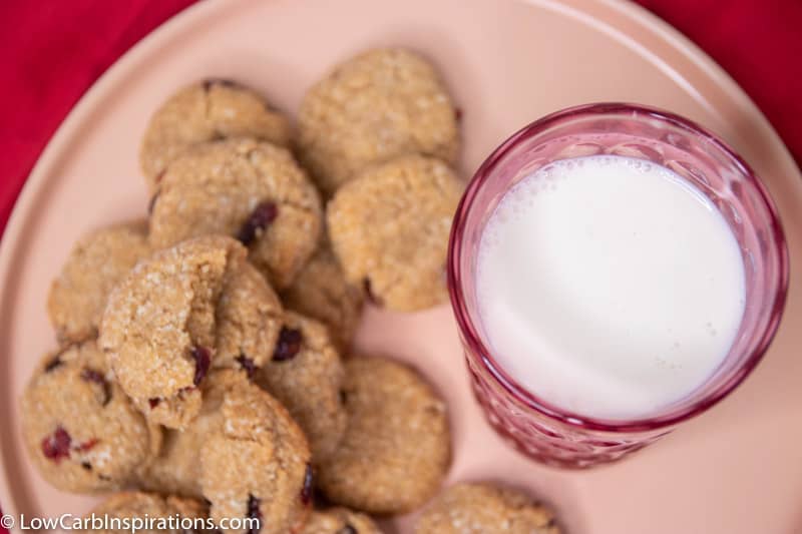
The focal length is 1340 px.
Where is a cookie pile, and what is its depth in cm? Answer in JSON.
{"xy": [266, 318], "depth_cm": 37.3}
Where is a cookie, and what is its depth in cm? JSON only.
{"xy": [168, 326], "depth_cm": 35.6}
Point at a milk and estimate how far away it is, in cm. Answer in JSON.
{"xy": [609, 287], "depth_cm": 35.0}
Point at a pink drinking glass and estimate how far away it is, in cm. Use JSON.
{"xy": [632, 142], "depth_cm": 36.1}
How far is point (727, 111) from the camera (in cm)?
40.4
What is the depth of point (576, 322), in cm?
34.9
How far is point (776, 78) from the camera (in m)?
0.430
